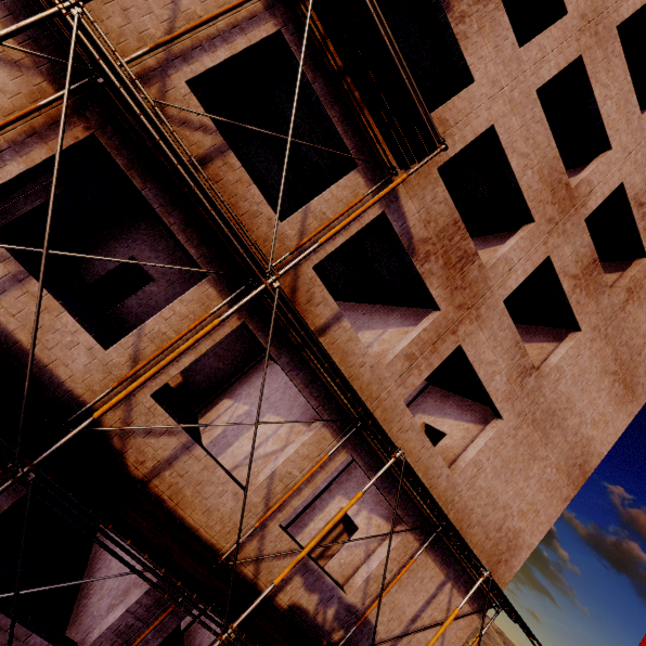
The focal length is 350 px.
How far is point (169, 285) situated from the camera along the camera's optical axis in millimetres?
13543

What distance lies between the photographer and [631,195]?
11425 millimetres

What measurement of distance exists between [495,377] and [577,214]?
218 inches

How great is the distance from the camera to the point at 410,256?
8.29 meters

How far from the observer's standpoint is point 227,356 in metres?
14.7

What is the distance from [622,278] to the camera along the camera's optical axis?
1201cm

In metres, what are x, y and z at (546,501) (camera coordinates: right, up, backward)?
(7.07, -5.66, -11.18)

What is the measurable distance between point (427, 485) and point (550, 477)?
488cm

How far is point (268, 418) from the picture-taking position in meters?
10.4

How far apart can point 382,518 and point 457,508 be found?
7.05 feet

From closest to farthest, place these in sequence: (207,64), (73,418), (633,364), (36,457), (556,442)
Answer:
(36,457)
(73,418)
(207,64)
(556,442)
(633,364)

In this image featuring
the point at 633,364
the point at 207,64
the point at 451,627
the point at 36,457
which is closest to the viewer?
the point at 36,457

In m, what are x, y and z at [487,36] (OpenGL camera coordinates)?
(4.01, 7.02, -8.58)

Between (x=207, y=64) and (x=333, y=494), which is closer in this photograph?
(x=207, y=64)

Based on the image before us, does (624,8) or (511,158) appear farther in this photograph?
(624,8)

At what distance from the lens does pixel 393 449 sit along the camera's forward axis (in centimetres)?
653

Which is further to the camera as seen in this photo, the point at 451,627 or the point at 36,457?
the point at 451,627

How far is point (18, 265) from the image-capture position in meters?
5.39

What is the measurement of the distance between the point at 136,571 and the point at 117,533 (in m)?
0.66

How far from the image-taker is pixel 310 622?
8138mm

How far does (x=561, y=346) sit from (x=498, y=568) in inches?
277

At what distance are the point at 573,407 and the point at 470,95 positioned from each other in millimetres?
9722

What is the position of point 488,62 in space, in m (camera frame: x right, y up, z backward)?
(4.07, 6.45, -8.67)
